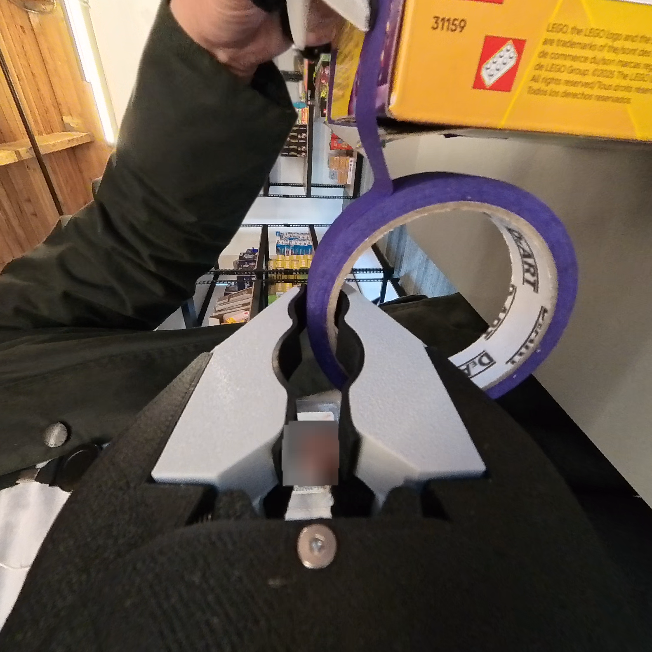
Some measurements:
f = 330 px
| spatial distance the point at (17,563) to the grey table at (613,261) (centimetres) | 40 |
| farther item, the point at (526,78) vs the point at (630,184) | point at (630,184) |
| range to the grey table at (613,261) (centimetres) | 19 |
| the point at (144,12) rearward offset from the point at (529,464) (centimetres) | 323 |
| camera depth of the point at (17,563) (centimetres) | 21 |
| the point at (548,362) z distance from camera (centimetres) | 24 |
| the point at (60,417) range from camera (centimetres) | 26 |
| spatial distance the point at (630,184) to the point at (529,464) (centimetres) | 20 |
